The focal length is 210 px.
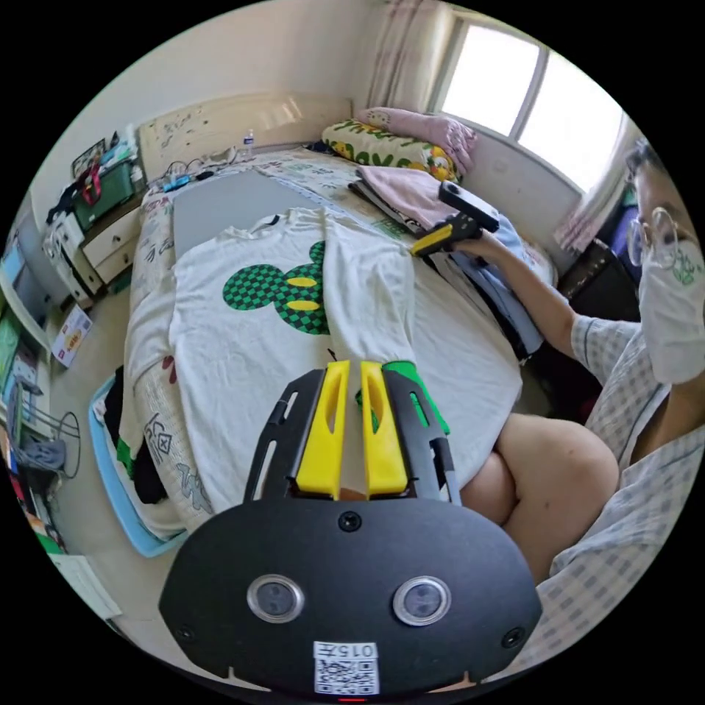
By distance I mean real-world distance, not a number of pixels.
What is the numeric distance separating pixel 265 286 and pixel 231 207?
0.53 meters

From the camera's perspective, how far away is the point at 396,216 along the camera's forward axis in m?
0.62

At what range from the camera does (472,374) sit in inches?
13.95

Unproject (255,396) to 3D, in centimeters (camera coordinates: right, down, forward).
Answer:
(-14.4, 6.4, 28.4)

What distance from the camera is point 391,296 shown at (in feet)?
1.32

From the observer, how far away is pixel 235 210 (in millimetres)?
582

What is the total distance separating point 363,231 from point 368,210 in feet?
0.72

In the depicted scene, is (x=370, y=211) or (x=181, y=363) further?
(x=370, y=211)

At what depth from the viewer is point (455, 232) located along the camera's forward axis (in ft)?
1.22

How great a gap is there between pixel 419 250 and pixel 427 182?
538 millimetres

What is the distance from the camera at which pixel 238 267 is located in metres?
0.42

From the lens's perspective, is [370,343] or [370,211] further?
[370,211]

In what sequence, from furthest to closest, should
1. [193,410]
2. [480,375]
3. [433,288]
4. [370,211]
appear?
[370,211]
[433,288]
[480,375]
[193,410]

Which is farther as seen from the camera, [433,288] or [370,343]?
[433,288]

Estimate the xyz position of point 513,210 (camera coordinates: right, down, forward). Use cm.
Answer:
(130.8, -118.6, 113.8)

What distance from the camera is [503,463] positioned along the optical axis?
0.863 ft

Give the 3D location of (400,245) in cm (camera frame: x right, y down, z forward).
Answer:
(13.3, -29.9, 52.5)

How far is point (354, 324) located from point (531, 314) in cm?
44.9

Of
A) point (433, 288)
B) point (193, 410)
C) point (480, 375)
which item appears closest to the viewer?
point (193, 410)

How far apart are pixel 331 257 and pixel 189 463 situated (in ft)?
1.60

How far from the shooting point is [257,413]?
0.891 ft

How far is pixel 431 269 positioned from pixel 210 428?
0.59 m

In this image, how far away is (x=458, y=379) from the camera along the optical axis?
34.5 centimetres
